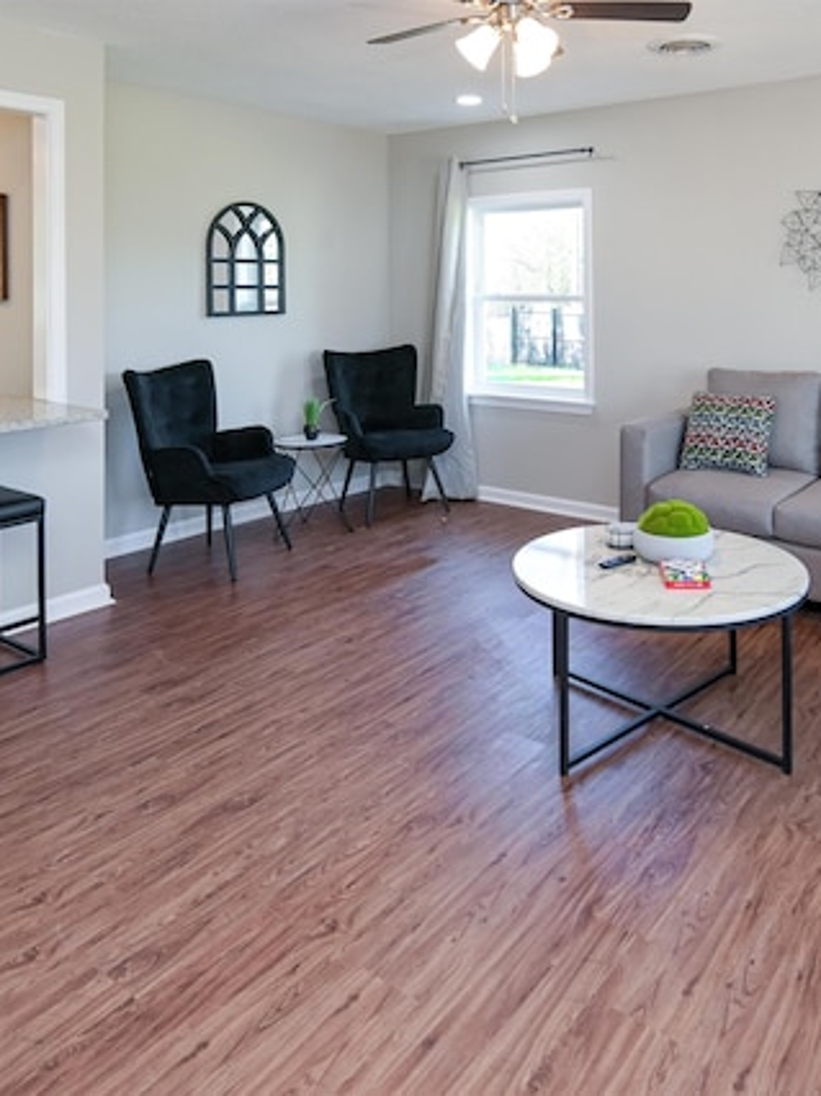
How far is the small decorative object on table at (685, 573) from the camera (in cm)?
310.7
